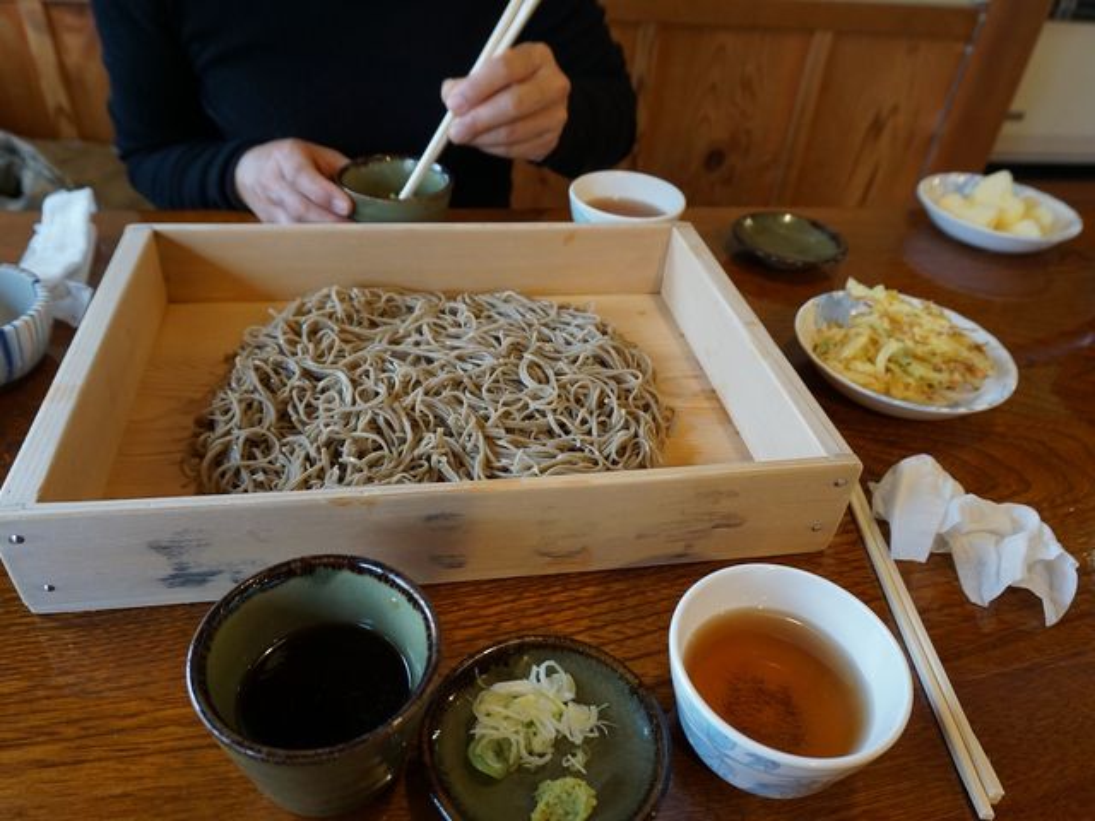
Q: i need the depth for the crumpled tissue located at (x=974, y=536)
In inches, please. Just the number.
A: 19.7
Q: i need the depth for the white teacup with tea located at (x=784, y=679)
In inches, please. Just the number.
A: 16.4
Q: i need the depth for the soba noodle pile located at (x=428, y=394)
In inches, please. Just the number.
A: 21.2
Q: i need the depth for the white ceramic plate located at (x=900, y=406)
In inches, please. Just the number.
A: 22.0
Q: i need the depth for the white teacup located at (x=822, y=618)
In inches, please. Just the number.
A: 16.6
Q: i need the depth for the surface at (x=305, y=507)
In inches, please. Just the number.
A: 16.6
